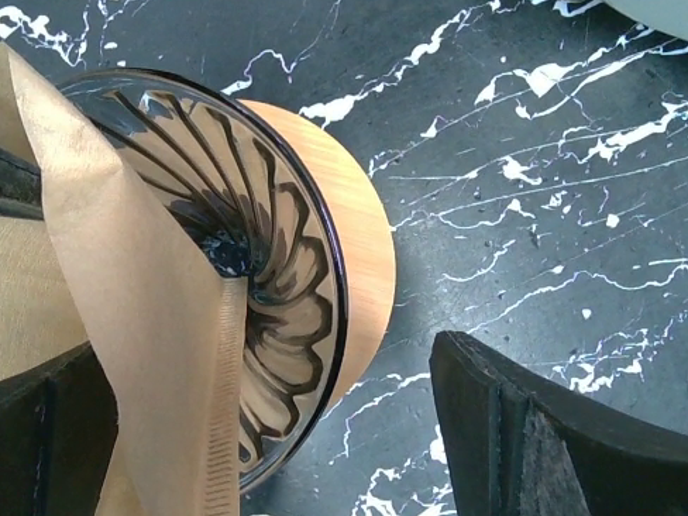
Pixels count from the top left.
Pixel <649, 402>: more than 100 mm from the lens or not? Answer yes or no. yes
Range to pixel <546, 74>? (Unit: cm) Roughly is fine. The depth is 29 cm.
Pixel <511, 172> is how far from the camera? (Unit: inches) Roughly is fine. It's roughly 11 in from the lens.
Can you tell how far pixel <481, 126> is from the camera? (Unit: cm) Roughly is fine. It's 29 cm away.
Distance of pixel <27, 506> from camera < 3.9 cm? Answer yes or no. no
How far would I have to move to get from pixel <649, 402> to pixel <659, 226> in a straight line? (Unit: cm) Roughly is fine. I'd say 9 cm.
